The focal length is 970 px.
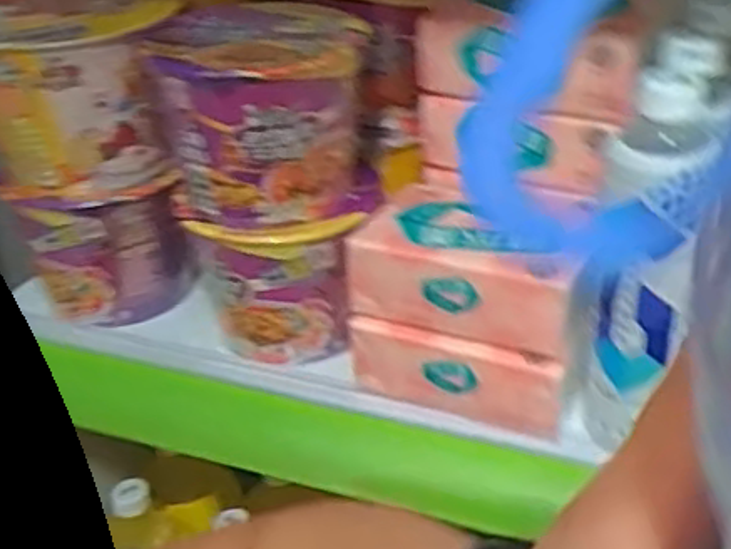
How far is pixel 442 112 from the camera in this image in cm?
61.4

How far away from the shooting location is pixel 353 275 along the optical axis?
578 millimetres

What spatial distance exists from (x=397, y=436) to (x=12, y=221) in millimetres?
295

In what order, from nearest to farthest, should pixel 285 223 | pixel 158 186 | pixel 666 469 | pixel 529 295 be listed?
pixel 666 469 < pixel 529 295 < pixel 285 223 < pixel 158 186

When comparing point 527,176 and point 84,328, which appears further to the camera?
point 84,328

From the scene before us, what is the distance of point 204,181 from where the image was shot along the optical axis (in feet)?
1.894

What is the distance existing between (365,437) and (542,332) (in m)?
0.135

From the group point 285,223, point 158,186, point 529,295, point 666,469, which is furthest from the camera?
point 158,186

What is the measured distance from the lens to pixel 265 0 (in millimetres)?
638

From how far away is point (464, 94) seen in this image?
0.600 metres

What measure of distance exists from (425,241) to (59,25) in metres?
0.270

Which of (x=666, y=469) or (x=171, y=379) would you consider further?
(x=171, y=379)

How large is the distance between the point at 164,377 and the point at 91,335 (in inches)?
3.24

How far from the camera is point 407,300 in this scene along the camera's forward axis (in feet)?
1.855

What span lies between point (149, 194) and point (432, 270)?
0.209 metres

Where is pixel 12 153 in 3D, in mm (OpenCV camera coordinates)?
(-226, -78, 626)

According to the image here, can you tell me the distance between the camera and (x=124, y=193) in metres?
0.635

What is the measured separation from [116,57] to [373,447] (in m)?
0.283

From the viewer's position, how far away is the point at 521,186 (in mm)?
619

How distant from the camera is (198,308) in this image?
692 mm

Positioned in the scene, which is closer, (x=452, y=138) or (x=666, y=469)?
(x=666, y=469)

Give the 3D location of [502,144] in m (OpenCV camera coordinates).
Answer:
(0.086, -0.081, 0.600)

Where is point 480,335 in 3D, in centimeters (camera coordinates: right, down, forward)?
(6.6, 3.5, 55.3)
